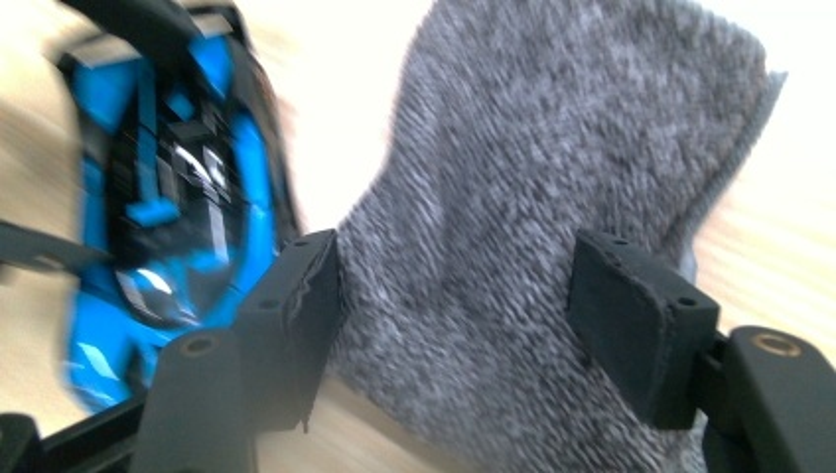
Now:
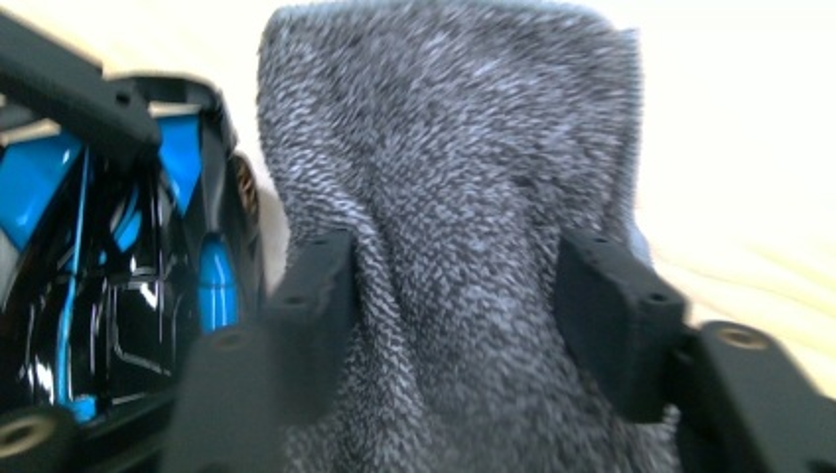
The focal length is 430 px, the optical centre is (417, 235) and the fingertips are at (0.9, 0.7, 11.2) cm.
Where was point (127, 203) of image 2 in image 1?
[182, 96]
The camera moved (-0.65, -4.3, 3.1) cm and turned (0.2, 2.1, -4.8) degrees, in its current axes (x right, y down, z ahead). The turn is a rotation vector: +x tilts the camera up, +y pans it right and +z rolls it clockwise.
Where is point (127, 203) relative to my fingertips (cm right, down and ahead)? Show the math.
Match in image 1: (182, 96)
Lens distortion: small
Without the rotation = (182, 96) rotated by (-0.2, -2.1, 4.8) degrees = (174, 75)
Shift in y = 75 - 203 = -128 px
Pixels from centre = 75 - 235 = -160 px
Depth = (focal length * move down - pixels from centre * move ahead) / shift = (430 * (-4.3) - (-160) * 3.1) / (-128) = (-1849 - (-496)) / (-128) = -1353 / (-128) = 10.6 cm
Right of the camera = (x - centre x) * depth / focal length = (127 - 417) * 10.6 / 430 = -7.1 cm
Down from the camera = (y - centre y) * depth / focal length = (203 - 235) * 10.6 / 430 = -0.8 cm
From the fingertips = (right, down, depth) - fingertips = (-7.1, -0.8, 10.6) - (0.9, 0.7, 11.2) = (-8.0, -1.5, -0.6) cm
Would closing now pinch that exact spot? no
